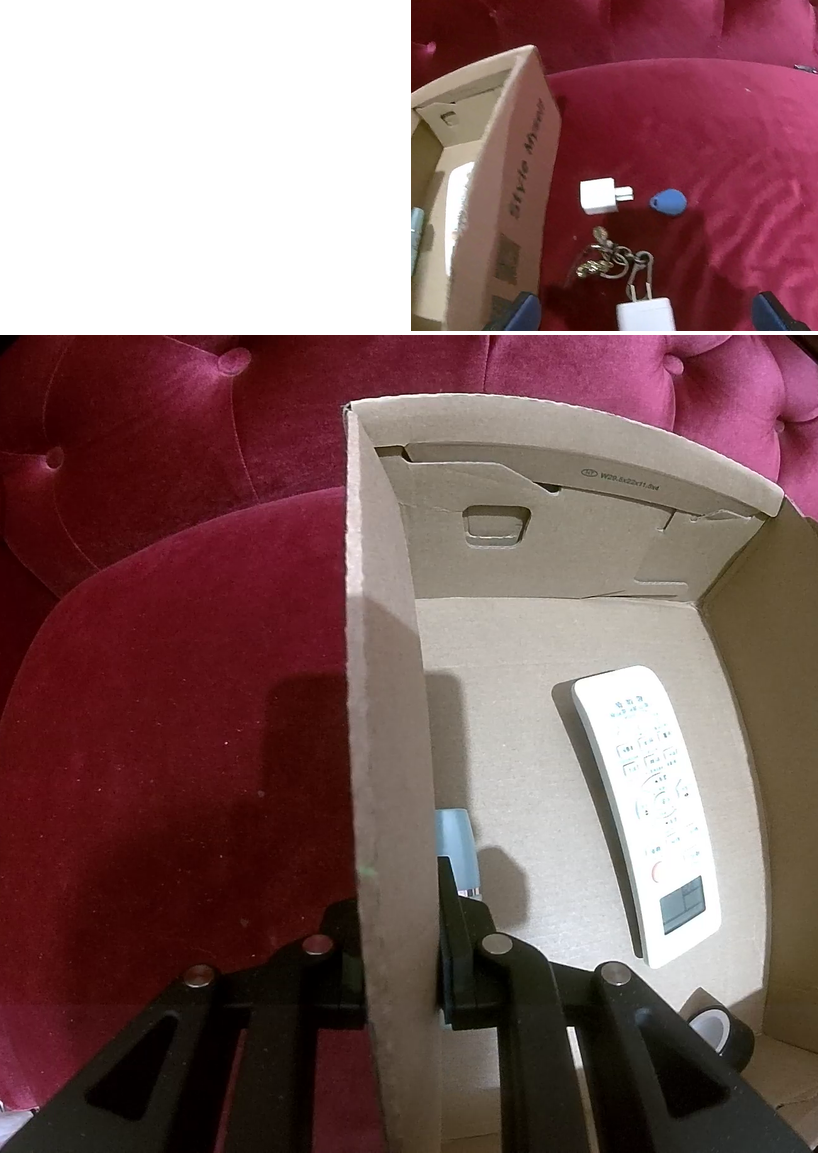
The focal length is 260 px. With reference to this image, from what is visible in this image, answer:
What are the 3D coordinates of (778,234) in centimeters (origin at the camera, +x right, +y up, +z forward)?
(15.8, -6.1, 20.7)

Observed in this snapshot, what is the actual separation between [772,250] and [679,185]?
0.368 feet

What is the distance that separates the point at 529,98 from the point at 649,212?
156mm

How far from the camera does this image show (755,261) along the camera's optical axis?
197mm

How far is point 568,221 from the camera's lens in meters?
0.246

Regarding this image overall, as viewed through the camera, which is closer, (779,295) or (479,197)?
(479,197)

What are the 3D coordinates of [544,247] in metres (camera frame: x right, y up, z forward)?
(-0.069, -0.076, 0.234)

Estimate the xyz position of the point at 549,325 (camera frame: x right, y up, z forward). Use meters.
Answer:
(-0.062, -0.135, 0.190)

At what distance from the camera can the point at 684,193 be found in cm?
24.5

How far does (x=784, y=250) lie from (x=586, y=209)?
0.633 ft

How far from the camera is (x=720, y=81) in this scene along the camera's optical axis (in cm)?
34.2

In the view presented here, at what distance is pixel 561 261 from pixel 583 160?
11.3 centimetres

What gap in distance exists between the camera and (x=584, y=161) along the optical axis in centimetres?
28.4

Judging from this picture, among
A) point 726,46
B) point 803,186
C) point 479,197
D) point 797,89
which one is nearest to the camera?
point 479,197

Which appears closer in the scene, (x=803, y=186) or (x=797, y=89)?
(x=803, y=186)

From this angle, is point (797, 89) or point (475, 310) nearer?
point (475, 310)

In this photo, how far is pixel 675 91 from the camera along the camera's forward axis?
335 millimetres

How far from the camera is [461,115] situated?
0.303m

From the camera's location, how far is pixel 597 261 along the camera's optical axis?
217mm

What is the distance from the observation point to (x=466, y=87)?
0.265 m

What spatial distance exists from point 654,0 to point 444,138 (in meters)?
0.376

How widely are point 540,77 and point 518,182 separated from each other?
0.117 m

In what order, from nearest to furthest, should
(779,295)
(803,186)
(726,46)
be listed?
(779,295), (803,186), (726,46)
